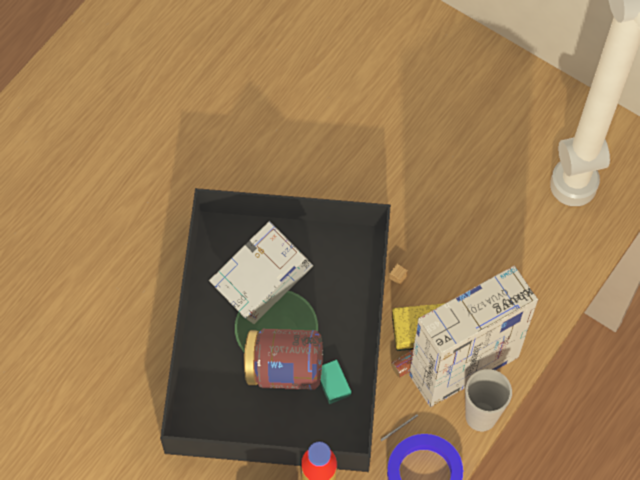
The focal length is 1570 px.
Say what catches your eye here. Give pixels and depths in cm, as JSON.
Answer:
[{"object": "jar", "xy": [283, 358], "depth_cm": 222.5}, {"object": "block", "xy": [398, 274], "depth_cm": 239.4}]

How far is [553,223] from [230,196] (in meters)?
0.507

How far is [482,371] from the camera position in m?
2.231

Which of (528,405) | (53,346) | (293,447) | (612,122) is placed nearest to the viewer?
(293,447)

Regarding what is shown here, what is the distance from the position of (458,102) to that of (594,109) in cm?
36.4

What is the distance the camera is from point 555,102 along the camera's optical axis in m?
2.547

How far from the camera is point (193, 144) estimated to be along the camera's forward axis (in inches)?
98.85

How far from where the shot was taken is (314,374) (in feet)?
7.308

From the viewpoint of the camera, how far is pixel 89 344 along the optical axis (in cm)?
236.4

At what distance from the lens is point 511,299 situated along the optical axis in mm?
2153

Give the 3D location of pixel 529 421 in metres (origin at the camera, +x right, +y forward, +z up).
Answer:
(0.418, 3.131, -0.362)

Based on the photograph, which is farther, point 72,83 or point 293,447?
point 72,83

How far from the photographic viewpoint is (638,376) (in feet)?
10.410

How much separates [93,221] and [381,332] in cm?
48.4

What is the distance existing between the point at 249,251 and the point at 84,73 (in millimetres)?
482

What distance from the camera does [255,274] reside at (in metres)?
2.294

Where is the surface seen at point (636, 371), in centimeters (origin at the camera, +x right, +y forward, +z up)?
(64.1, 317.8, -26.7)

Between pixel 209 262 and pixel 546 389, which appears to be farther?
pixel 546 389
